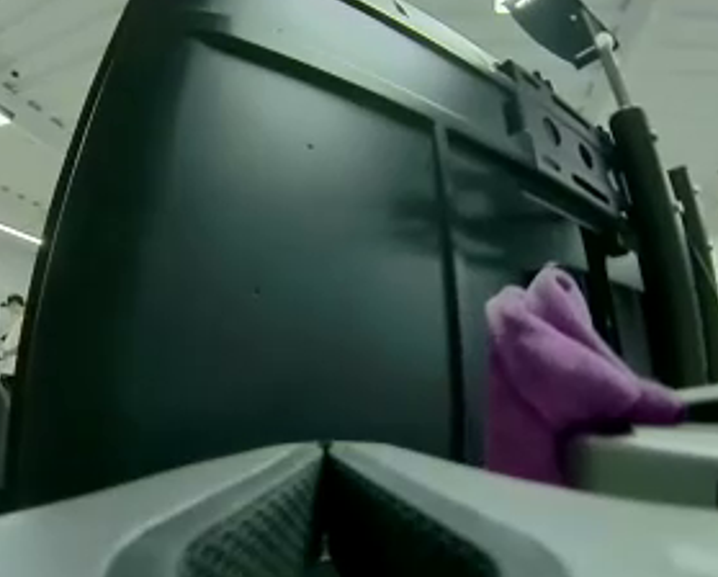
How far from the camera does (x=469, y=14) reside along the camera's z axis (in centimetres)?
167.8

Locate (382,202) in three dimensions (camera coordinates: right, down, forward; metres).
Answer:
(0.019, -0.067, 0.298)

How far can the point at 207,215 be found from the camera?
0.218 metres

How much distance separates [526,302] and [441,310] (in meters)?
0.136

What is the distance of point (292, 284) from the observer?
0.240 meters

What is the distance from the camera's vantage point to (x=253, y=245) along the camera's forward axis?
0.231 metres

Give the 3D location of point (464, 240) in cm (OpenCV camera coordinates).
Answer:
(9.5, -4.2, 34.4)

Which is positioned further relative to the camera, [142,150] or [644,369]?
[644,369]

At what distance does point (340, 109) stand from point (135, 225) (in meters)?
0.188

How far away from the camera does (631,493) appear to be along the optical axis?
108 mm

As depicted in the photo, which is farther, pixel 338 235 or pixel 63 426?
pixel 338 235

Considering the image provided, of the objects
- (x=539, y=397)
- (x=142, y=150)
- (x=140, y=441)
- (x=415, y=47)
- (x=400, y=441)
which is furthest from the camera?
(x=415, y=47)

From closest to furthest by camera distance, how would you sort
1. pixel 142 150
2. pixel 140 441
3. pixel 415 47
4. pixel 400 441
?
1. pixel 140 441
2. pixel 142 150
3. pixel 400 441
4. pixel 415 47

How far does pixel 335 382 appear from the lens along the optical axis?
0.242 meters

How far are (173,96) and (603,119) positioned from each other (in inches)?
104.39

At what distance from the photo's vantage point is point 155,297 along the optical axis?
0.194 metres

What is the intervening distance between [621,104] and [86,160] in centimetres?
66.8

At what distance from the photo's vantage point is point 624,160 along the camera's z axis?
400 millimetres

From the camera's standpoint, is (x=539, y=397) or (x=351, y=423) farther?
(x=351, y=423)

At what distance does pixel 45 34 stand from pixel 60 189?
250.7 centimetres

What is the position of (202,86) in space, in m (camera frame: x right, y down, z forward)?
(-0.107, -0.140, 0.233)

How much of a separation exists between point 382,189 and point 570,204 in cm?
17.9

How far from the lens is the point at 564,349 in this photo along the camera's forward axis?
141 millimetres
